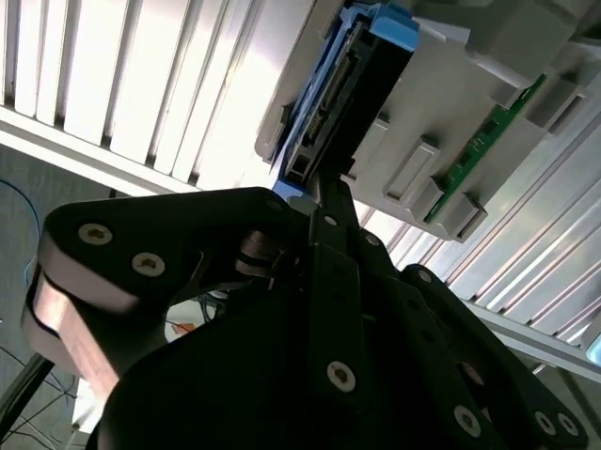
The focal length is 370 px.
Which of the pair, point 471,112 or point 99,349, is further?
point 471,112

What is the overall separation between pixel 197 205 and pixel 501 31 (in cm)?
13.1

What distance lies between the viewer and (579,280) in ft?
1.273

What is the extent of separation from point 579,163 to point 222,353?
1.207 ft

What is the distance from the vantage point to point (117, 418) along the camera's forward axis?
5.3 cm

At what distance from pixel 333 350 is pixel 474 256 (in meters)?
0.348

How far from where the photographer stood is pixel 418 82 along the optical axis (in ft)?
0.921

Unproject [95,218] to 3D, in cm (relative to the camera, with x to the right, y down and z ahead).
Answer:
(-4.6, -0.1, 8.3)

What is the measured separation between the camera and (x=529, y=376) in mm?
95

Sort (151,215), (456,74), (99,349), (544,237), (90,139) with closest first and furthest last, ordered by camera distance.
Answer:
(99,349)
(151,215)
(456,74)
(90,139)
(544,237)

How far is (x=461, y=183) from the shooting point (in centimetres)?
29.5

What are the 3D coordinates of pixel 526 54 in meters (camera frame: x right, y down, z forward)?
(0.088, -0.066, 0.143)

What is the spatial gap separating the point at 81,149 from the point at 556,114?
38.8cm

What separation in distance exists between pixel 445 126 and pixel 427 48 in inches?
2.45

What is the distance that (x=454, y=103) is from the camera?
0.288 meters

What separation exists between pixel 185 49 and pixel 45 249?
25.3 cm

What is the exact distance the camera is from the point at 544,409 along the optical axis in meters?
0.086

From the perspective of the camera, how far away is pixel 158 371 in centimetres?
6.1

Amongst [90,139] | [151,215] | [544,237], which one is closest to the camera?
[151,215]

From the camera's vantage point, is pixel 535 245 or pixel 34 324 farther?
pixel 535 245

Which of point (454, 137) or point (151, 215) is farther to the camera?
point (454, 137)

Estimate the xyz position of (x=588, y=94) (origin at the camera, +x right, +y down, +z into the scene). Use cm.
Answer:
(20.5, -9.3, 26.1)

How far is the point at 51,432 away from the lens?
1955mm
